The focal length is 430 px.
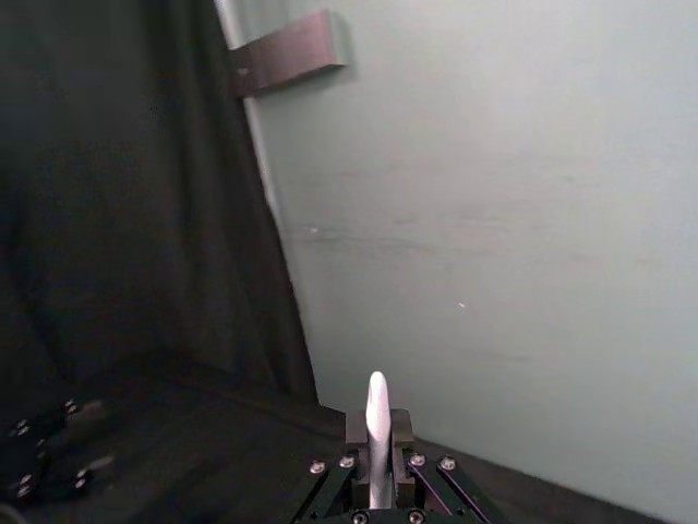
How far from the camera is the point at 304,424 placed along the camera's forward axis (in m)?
0.565

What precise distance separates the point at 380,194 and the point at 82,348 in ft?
2.148

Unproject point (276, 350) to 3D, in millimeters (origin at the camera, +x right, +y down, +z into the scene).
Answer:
(-170, 209, 1014)

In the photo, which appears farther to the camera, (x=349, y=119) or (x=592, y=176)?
(x=349, y=119)

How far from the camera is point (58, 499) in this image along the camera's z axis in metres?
0.378

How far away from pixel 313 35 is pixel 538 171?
0.434 m

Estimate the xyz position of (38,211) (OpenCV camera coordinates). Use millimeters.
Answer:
(-551, -91, 756)

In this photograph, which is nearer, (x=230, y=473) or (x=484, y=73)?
(x=230, y=473)

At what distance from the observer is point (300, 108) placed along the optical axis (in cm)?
84.8

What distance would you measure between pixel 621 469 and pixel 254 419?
0.587 meters

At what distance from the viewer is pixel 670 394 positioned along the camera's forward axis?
60.8 cm

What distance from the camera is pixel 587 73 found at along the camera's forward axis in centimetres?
54.9

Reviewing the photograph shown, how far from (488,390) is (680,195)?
1.439 ft

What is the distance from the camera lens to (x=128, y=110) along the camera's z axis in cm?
81.4

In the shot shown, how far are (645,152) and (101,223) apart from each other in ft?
2.954

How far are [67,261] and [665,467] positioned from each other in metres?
1.065

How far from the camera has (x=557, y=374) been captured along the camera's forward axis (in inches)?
27.49

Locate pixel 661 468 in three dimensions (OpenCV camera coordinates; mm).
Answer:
(475, 314, 647)

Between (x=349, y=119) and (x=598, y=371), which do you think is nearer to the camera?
(x=598, y=371)

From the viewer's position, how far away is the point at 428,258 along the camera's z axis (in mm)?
778

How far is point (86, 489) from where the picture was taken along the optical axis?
1.268 feet

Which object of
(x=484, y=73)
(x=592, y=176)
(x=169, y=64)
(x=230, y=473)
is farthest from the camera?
(x=169, y=64)

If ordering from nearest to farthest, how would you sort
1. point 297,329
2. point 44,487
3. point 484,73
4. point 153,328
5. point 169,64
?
1. point 44,487
2. point 484,73
3. point 169,64
4. point 153,328
5. point 297,329
